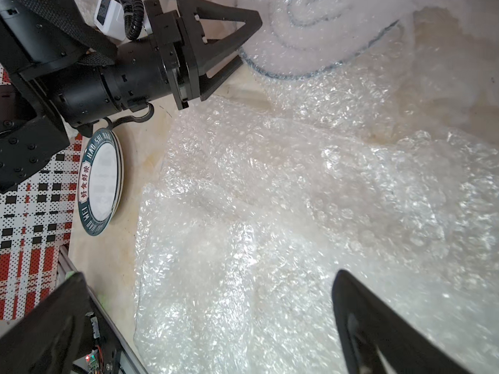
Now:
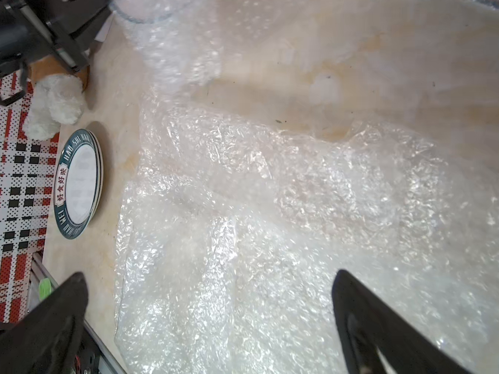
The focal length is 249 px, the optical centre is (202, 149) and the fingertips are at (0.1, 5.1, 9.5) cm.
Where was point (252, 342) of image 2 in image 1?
[274, 355]
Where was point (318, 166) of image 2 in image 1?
[356, 170]
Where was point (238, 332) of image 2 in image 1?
[259, 344]
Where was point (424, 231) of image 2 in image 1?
[480, 249]
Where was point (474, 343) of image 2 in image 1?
out of view
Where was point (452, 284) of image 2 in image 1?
out of view
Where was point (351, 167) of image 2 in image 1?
[395, 172]
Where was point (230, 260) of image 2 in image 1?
[249, 266]
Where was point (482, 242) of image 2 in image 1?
out of view
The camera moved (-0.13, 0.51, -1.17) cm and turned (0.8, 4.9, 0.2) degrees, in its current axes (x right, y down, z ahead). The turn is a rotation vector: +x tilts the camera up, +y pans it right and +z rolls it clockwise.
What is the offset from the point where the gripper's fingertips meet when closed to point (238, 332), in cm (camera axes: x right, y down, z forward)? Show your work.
In image 1: (259, 344)
Lens distortion: small
Corrected for the turn = (259, 344) rotated by (-0.8, -4.9, -0.2) degrees = (238, 346)
Shift in y = 346 - 332 = 14 px
Pixels from centre = 346 - 149 = 197 px
Depth = (focal length * move down - pixels from centre * move ahead) / shift = (249 * 0.51 - 197 * (-1.17)) / 14 = (126.99 - (-230.49)) / 14 = 357.48 / 14 = 25.5 cm
Right of the camera ~ 3.8 cm
Down from the camera ~ 17.5 cm
From the fingertips = (right, down, depth) - fingertips = (3.8, 17.5, 25.5) - (0.1, 5.1, 9.5) = (3.7, 12.4, 16.0) cm
Would the fingertips close on that exact spot? no
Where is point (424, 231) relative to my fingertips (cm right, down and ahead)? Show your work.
In image 1: (480, 249)
Lens distortion: small
Corrected for the turn = (480, 249) rotated by (-0.8, -4.9, -0.2) degrees = (438, 244)
Shift in x = 438 - 424 = 14 px
Pixels from centre = 438 - 202 = 236 px
Depth = (focal length * move right - pixels from centre * move ahead) / shift = (249 * (-0.13) - 236 * (-1.17)) / 14 = (-32.37 - (-276.12)) / 14 = 243.75 / 14 = 17.4 cm
Right of the camera ~ 15.6 cm
Down from the camera ~ 5.3 cm
From the fingertips = (right, down, depth) - fingertips = (15.6, 5.3, 17.4) - (0.1, 5.1, 9.5) = (15.5, 0.2, 7.9) cm
Would the fingertips close on that exact spot? no
